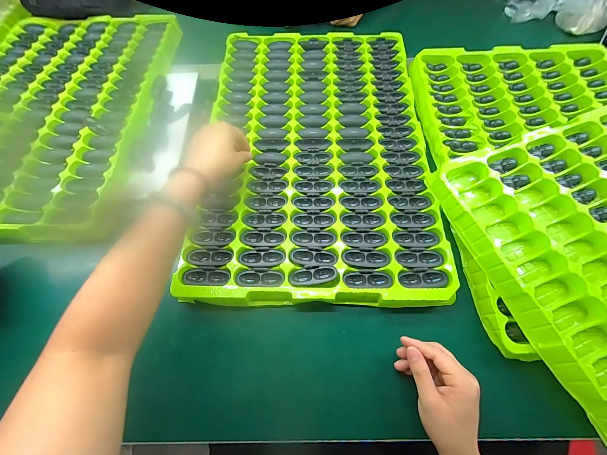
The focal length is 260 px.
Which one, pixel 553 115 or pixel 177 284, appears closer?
pixel 177 284

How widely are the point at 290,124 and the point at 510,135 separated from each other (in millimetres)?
409

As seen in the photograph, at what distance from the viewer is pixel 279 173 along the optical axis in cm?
45.2

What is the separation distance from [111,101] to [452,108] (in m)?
0.666

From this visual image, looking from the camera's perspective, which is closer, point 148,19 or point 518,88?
point 518,88

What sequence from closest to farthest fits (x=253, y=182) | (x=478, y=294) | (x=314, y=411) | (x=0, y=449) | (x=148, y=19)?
(x=0, y=449)
(x=314, y=411)
(x=478, y=294)
(x=253, y=182)
(x=148, y=19)

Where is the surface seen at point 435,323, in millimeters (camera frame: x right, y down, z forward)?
(181, 131, 356)

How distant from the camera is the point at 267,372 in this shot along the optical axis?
348mm

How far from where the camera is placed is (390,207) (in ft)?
1.322

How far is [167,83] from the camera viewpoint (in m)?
0.543

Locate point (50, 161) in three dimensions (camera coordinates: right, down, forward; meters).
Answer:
(-0.441, -0.115, 0.455)

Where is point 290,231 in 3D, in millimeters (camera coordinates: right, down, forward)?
(-20, 6, 392)

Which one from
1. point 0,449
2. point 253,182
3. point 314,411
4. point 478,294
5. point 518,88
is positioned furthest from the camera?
point 518,88

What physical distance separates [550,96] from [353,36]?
0.409m

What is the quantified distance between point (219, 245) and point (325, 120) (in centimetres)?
30.8

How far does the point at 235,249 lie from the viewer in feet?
1.248

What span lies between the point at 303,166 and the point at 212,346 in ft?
1.019

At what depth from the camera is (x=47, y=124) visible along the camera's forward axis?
470mm

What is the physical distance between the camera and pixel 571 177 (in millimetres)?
407

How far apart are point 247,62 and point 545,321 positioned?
0.667 metres

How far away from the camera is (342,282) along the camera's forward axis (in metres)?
0.356

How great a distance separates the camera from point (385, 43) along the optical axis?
1.897 ft

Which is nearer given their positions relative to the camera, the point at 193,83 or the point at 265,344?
the point at 265,344
